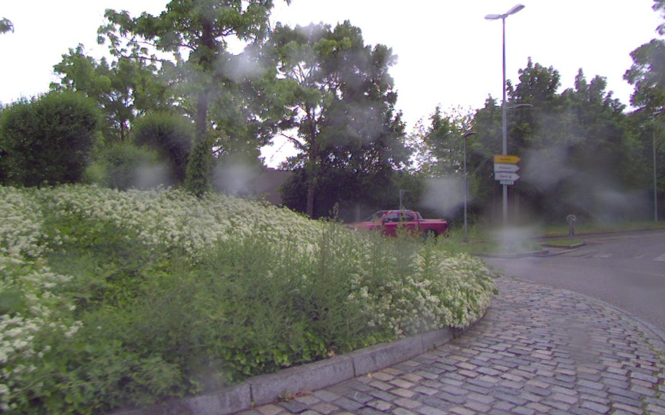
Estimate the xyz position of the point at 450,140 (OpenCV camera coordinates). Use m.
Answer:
(9.61, -5.41, 46.61)

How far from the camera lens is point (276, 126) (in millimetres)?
32160

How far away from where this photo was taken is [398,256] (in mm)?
5555

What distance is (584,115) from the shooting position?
44.5 m

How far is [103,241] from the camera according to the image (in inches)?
232

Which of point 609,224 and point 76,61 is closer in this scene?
point 76,61

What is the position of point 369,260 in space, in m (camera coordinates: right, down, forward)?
(0.36, 0.52, 5.72)

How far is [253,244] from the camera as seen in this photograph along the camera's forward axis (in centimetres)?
480

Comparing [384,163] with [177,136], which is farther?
[384,163]

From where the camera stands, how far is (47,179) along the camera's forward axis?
966cm

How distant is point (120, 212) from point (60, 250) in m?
1.50

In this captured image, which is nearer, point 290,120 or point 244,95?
point 244,95

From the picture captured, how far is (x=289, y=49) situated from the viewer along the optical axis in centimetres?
962

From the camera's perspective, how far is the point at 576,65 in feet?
147

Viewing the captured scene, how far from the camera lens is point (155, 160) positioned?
11.3 metres

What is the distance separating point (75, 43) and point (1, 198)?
10.5 meters

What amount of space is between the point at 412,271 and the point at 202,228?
263 centimetres

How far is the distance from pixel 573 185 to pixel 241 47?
4584cm

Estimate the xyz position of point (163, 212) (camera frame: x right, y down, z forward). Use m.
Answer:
(-2.17, 0.06, 6.76)

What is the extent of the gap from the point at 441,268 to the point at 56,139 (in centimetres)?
706

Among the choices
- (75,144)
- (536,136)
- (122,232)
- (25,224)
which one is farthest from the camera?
(536,136)

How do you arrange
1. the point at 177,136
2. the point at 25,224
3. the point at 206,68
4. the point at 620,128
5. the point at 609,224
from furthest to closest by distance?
the point at 620,128
the point at 609,224
the point at 177,136
the point at 206,68
the point at 25,224

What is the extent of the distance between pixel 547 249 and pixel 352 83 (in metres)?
11.6
